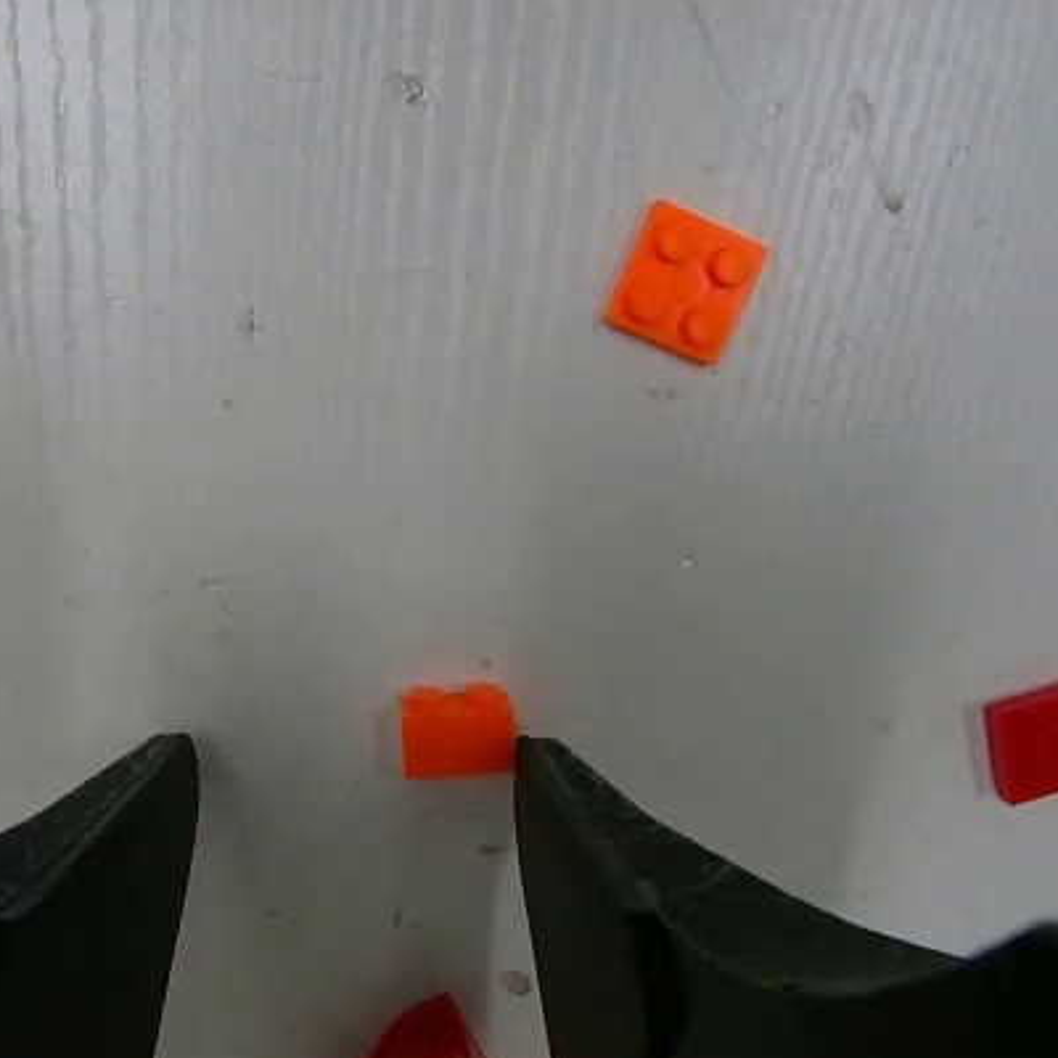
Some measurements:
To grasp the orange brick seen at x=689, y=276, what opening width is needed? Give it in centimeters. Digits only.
1.6
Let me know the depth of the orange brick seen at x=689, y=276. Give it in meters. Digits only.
0.132
